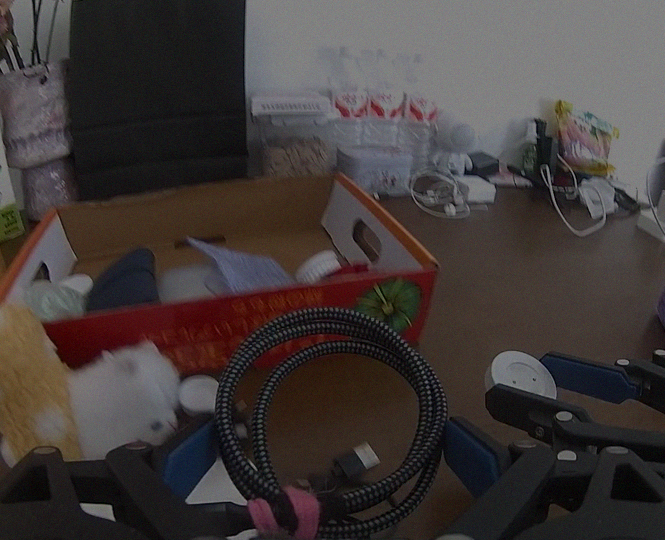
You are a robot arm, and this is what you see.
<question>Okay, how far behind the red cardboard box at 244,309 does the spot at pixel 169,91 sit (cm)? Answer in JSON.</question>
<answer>{"answer_cm": 25.0}</answer>
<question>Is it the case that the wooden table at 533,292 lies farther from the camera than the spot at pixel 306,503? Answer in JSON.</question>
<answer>{"answer": true}</answer>
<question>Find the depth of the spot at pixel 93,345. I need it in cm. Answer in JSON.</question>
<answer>{"answer_cm": 23.8}</answer>
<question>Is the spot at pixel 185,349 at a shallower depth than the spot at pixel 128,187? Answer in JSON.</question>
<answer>{"answer": true}</answer>
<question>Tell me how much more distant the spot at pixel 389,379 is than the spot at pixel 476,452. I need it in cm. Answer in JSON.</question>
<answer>{"answer_cm": 18.5}</answer>
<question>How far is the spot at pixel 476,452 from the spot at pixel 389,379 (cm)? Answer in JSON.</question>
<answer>{"answer_cm": 18.7}</answer>
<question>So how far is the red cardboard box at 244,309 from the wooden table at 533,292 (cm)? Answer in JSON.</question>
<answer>{"answer_cm": 30.9}</answer>
